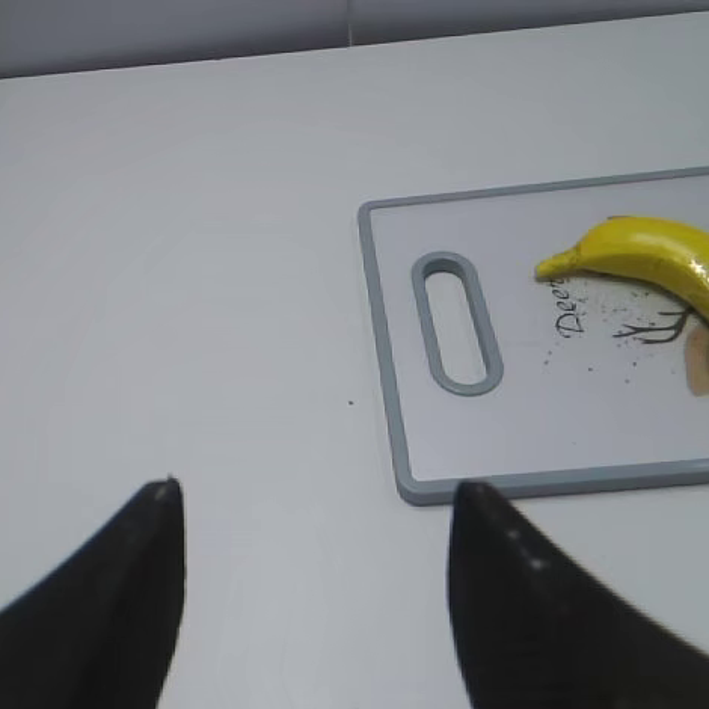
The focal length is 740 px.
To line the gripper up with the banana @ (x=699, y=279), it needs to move 212 millimeters right.
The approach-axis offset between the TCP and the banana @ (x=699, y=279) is 291 millimeters.
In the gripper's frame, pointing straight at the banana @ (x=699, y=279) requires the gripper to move down.
